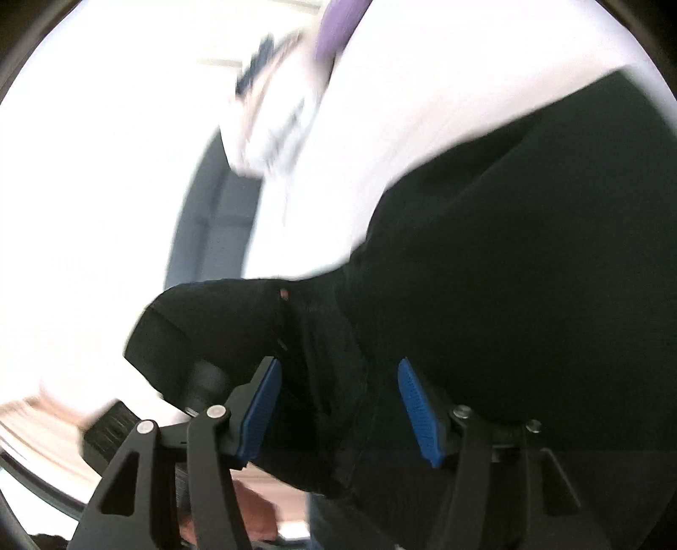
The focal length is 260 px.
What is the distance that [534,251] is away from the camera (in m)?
0.08

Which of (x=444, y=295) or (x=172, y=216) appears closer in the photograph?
(x=444, y=295)

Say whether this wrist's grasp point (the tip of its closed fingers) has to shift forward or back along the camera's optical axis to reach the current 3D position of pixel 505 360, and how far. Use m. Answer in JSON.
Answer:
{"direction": "back", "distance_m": 0.042}

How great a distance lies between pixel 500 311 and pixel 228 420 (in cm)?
10.9

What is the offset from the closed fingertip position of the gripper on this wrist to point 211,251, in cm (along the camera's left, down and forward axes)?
(80.5, -28.8, 136.5)

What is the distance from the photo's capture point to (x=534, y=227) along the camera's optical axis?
8.2cm

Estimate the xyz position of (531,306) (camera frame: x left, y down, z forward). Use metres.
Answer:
(-0.075, 0.006, 0.081)

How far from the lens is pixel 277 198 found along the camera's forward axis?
1292 mm

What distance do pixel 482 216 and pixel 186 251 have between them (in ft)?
5.65

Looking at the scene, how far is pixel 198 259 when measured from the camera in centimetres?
146.0

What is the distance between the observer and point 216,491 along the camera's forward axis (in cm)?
4.1

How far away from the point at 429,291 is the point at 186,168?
225.8 cm

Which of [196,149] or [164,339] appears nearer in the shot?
[164,339]

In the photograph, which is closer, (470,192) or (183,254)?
(470,192)

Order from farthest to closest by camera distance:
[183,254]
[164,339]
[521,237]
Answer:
1. [183,254]
2. [164,339]
3. [521,237]

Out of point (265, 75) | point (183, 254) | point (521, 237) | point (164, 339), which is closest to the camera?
point (521, 237)

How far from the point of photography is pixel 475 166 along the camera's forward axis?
0.11 meters

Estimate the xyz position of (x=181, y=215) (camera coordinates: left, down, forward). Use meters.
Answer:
(1.084, -0.525, 1.506)

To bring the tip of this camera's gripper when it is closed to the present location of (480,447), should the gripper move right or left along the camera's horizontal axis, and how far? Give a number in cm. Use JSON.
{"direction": "right", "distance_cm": 4.0}

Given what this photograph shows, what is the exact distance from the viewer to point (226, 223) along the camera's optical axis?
1.57m

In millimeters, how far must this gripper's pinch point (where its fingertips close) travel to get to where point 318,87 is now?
1064

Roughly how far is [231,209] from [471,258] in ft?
5.82

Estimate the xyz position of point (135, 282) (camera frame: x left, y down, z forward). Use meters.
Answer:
(1.445, -0.061, 1.433)

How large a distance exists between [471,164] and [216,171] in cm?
200.9

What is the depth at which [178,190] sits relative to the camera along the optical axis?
1.64 metres

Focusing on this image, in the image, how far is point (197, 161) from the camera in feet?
5.63

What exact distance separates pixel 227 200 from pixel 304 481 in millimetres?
1806
